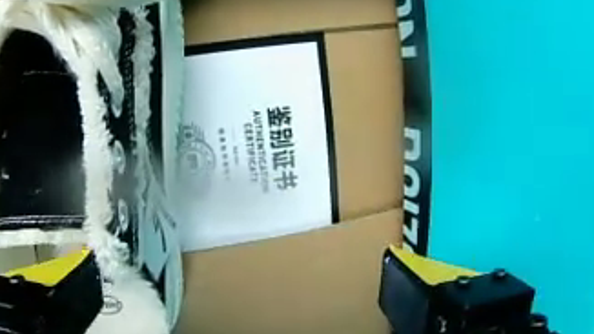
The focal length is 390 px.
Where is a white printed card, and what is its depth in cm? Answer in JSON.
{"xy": [252, 145], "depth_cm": 21.6}
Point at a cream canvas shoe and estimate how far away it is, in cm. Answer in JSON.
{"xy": [51, 126], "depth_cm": 13.3}
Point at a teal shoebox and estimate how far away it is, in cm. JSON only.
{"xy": [534, 90], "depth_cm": 12.1}
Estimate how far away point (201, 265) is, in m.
0.221
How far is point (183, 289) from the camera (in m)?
0.221
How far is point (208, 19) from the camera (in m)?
0.203
